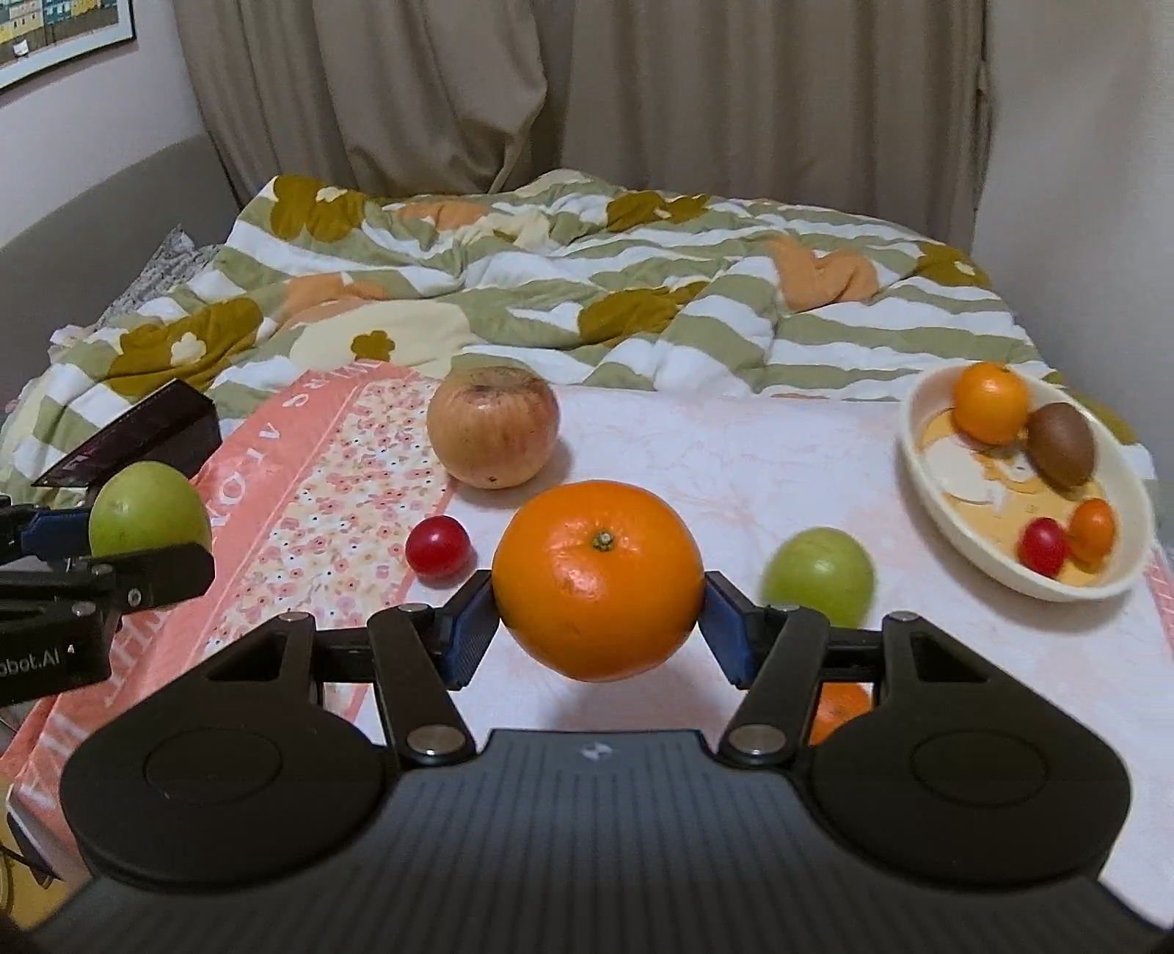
**To grasp the orange located at [596, 568], what opening width is needed? Tell me briefly.**
It's about 1.9 inches across.

**In this picture, how far from the camera is the orange located at [596, 568]? Tell me briefly.**
The orange located at [596, 568] sits about 4.6 inches away.

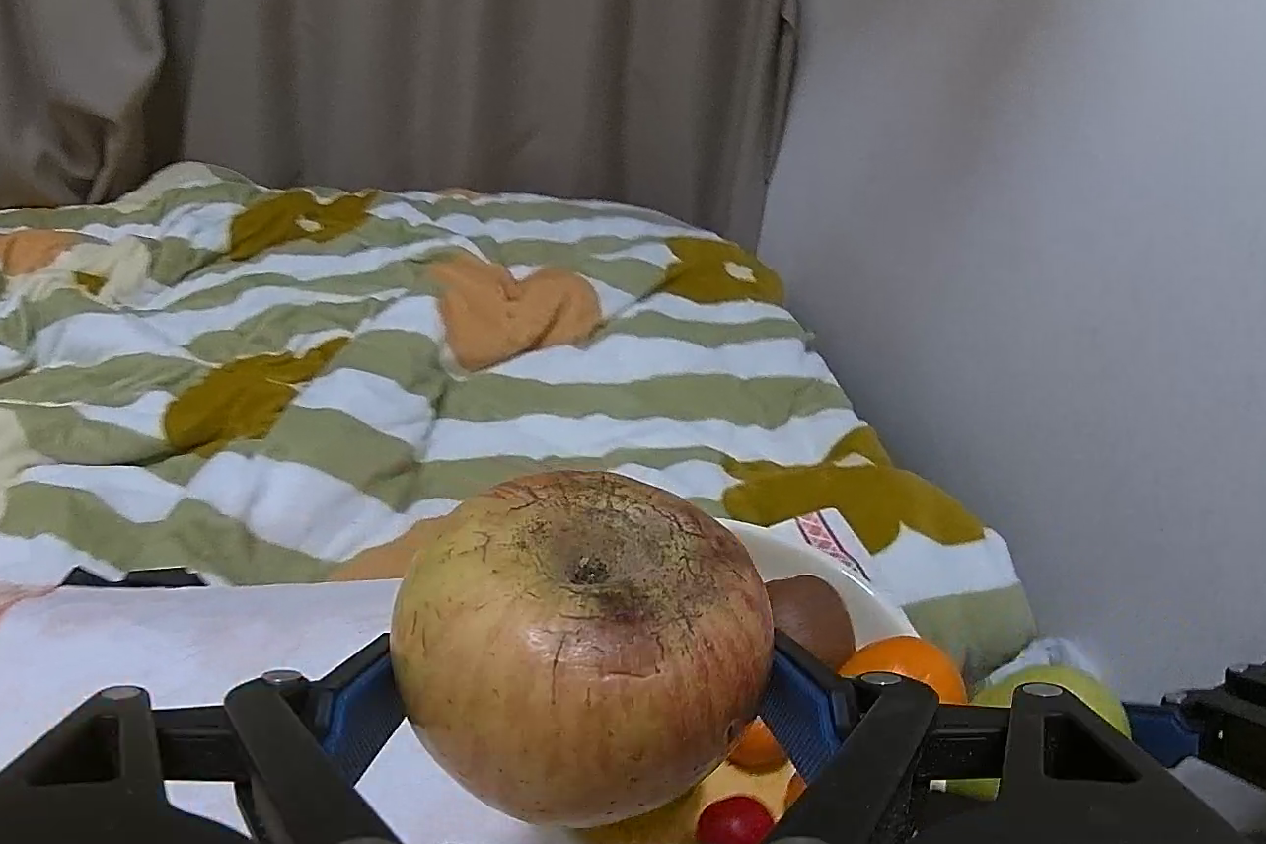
**To grasp the large yellow-red apple located at [580, 634], what opening width is needed? Tell me briefly.**
It's about 2.5 inches across.

**In this picture, how far from the camera is the large yellow-red apple located at [580, 634]? Tell me briefly.**
The large yellow-red apple located at [580, 634] sits about 4.3 inches away.

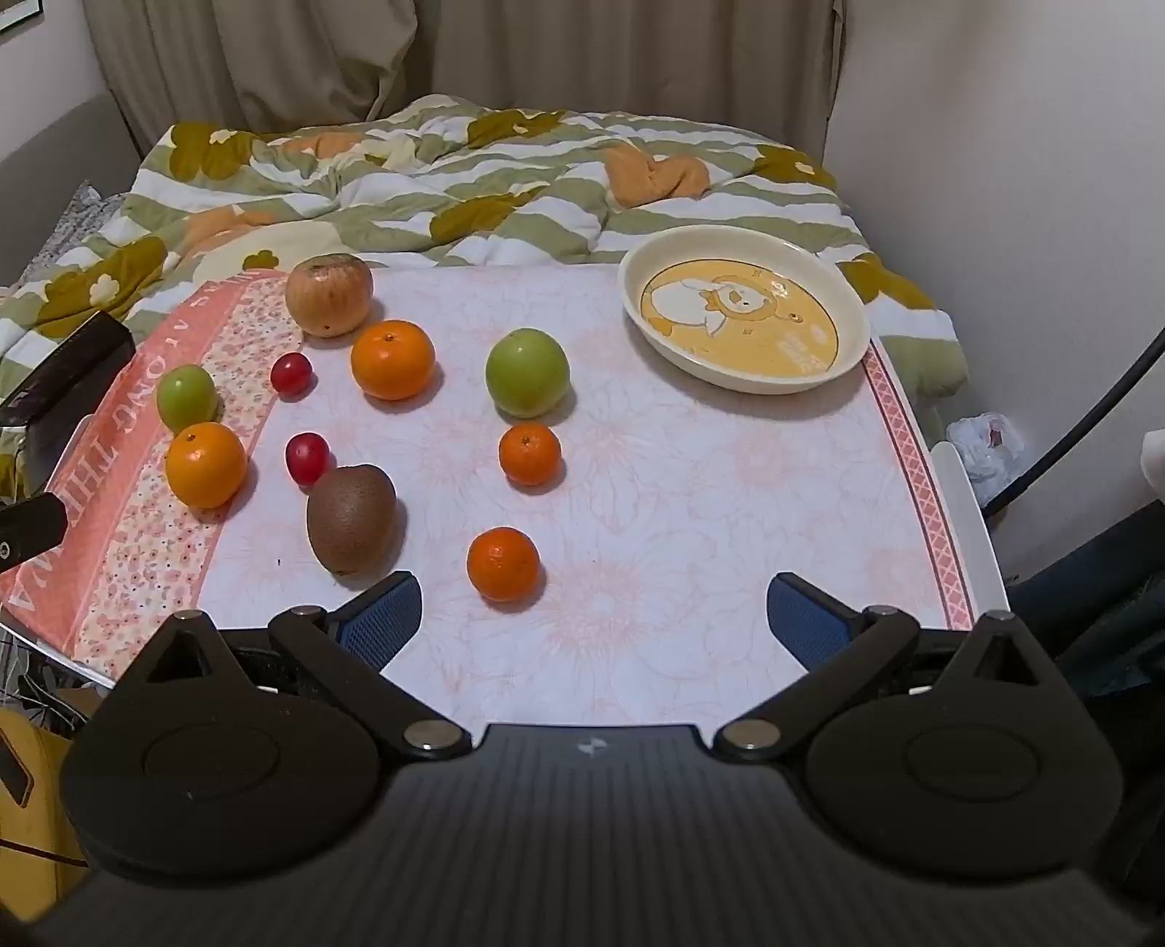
**To grasp the green apple located at [528, 369], what opening width is needed? Tell me briefly.**
It's about 2.1 inches across.

**In this picture, how far from the camera is the green apple located at [528, 369]? Tell me briefly.**
The green apple located at [528, 369] sits about 12.6 inches away.

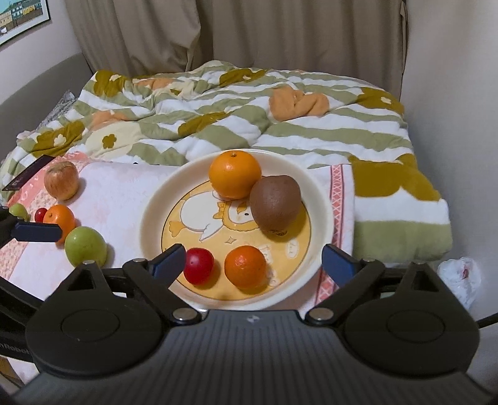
**To grasp the kiwi located at [275, 196], what opening width is needed? Tell me briefly.**
It's about 2.0 inches across.

**In this picture, how far from the camera is the striped quilt located at [319, 120]? Tell me briefly.**
The striped quilt located at [319, 120] sits about 28.3 inches away.

